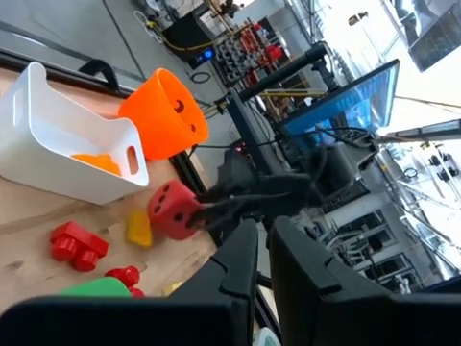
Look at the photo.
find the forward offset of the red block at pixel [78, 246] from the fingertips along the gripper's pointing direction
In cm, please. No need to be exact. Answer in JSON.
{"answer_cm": 23}
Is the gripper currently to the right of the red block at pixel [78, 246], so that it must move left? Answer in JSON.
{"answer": true}
